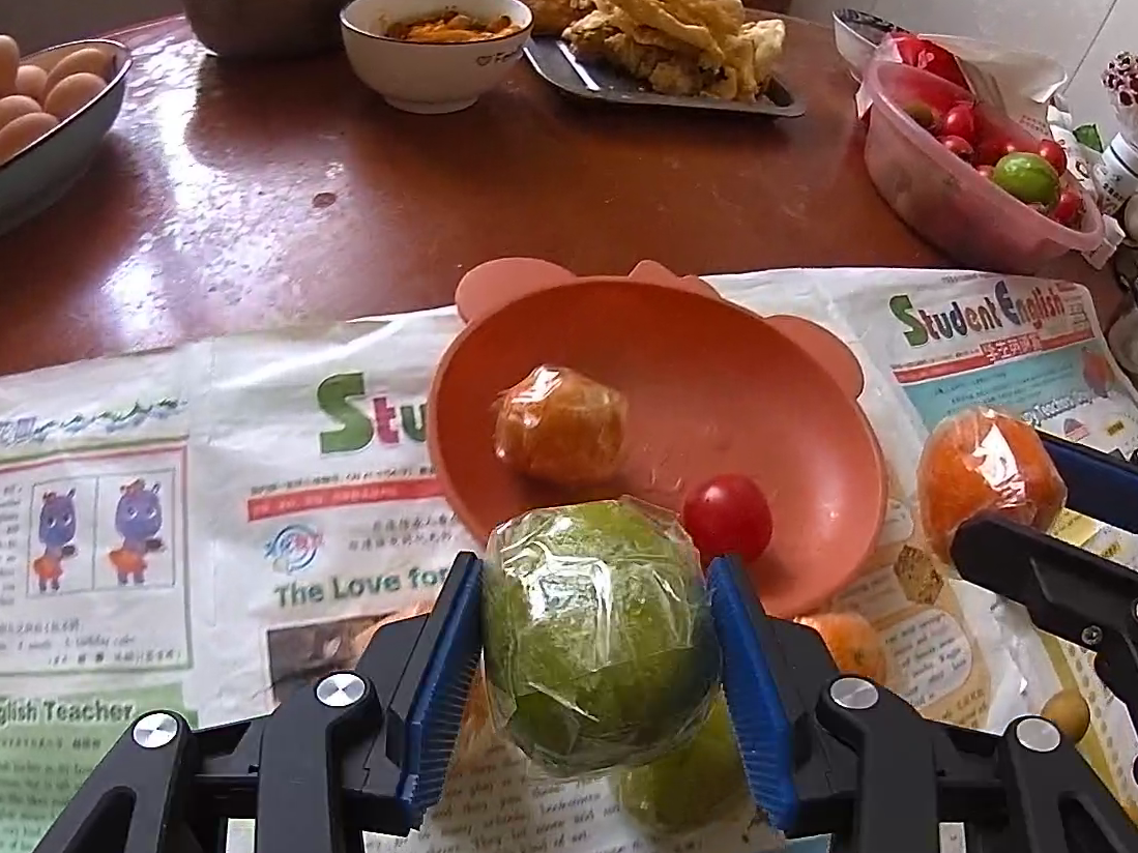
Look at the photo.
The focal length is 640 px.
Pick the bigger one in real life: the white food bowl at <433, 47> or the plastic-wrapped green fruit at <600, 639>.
The white food bowl
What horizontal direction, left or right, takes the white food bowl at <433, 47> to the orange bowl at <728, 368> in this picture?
Right
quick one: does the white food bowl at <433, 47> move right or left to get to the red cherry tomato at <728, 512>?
Right
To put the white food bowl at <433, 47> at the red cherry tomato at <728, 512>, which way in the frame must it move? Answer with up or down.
Down
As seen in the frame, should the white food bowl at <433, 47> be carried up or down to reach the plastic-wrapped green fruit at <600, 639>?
Down
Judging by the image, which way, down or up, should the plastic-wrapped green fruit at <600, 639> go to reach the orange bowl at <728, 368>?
Up
